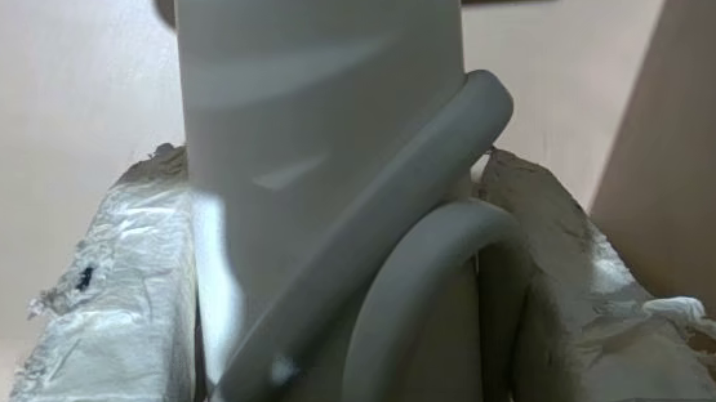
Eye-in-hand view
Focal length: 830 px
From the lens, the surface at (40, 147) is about 25 cm away.
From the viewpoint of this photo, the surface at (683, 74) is 23 cm away.
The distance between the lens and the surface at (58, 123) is 25 cm.
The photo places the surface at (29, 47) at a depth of 25 cm.
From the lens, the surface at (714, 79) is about 21 cm away.
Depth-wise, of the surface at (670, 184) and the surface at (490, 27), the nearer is the surface at (670, 184).
